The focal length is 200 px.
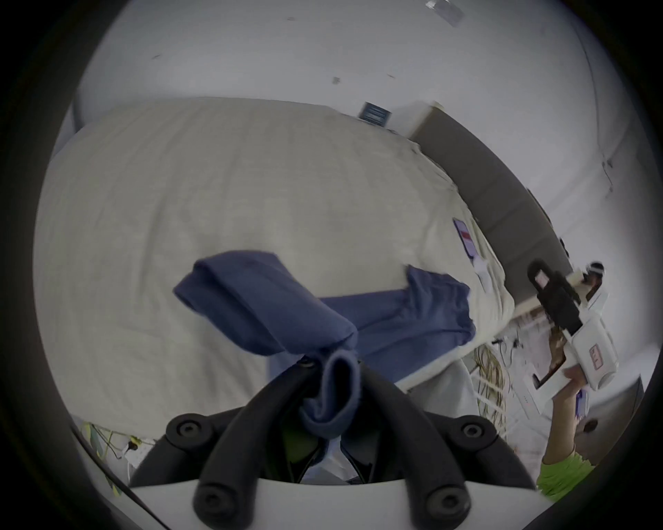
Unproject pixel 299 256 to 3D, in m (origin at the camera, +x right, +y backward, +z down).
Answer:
(-0.056, -0.334, -0.016)

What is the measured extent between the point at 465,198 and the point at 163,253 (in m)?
1.045

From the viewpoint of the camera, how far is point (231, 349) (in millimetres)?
224

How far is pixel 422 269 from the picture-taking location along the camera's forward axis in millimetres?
444

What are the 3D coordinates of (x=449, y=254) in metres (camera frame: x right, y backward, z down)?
(0.357, -0.526, -0.034)

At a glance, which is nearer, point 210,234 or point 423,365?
point 210,234

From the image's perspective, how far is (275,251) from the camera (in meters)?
0.319

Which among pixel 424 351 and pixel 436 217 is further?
pixel 436 217

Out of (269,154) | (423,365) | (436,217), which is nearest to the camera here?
(423,365)

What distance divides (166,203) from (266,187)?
0.210 meters

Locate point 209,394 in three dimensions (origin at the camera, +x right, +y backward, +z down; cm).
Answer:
(-15.7, -18.3, 16.5)

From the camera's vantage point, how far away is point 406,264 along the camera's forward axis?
0.428m

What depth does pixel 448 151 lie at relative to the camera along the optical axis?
78.1 cm

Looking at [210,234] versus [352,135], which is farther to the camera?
[352,135]

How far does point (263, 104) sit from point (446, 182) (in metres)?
0.905

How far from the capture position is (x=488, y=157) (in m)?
0.591

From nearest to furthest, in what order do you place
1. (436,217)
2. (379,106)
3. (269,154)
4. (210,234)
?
(210,234) < (269,154) < (436,217) < (379,106)

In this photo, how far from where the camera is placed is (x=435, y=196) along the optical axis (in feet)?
2.183

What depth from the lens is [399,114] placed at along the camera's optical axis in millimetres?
942

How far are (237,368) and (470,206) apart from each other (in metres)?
0.975

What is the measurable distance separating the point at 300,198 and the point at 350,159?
28.5cm

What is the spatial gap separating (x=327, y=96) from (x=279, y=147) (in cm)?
68.5

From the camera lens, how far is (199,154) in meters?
0.353
